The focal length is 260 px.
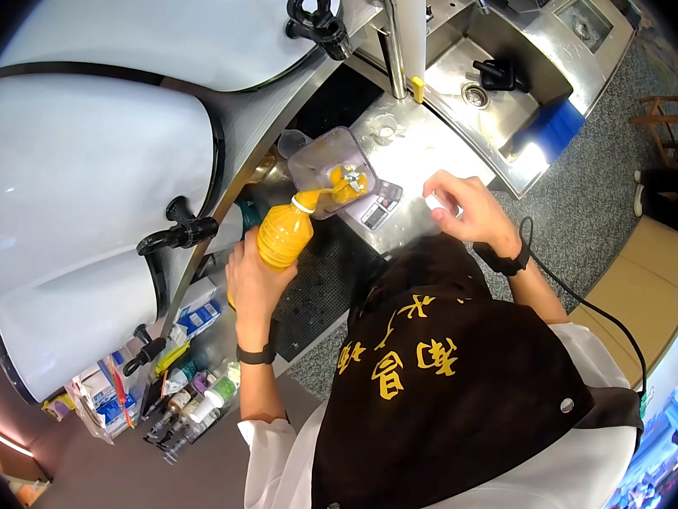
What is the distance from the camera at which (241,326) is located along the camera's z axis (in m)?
0.378

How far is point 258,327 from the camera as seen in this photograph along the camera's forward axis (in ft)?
1.235

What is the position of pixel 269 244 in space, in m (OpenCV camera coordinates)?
(-0.112, -0.016, 0.409)

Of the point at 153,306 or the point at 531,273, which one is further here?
the point at 153,306

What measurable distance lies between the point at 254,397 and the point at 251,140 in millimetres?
385

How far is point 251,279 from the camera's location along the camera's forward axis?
38.8 cm

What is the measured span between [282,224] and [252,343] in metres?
0.192

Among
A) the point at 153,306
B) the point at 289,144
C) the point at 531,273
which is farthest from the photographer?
the point at 289,144

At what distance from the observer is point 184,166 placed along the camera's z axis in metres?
0.238

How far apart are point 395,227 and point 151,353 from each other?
0.601m

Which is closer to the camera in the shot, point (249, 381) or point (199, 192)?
point (199, 192)

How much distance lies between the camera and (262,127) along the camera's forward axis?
0.937ft

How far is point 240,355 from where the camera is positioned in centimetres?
37.9

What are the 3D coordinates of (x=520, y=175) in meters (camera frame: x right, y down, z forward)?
(0.462, -0.207, 0.523)

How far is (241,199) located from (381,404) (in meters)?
0.662

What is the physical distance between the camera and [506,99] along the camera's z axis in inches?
25.59

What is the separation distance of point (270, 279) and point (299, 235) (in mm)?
84

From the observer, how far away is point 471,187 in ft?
0.967

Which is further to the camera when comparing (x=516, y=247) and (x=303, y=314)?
(x=303, y=314)

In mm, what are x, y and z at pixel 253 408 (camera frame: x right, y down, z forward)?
(-144, 255, 362)

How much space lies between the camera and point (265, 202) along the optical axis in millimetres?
763

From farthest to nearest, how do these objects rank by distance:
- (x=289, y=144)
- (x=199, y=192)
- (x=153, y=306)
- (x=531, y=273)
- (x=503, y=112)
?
1. (x=503, y=112)
2. (x=289, y=144)
3. (x=153, y=306)
4. (x=531, y=273)
5. (x=199, y=192)

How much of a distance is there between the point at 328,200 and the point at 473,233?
1.083 feet
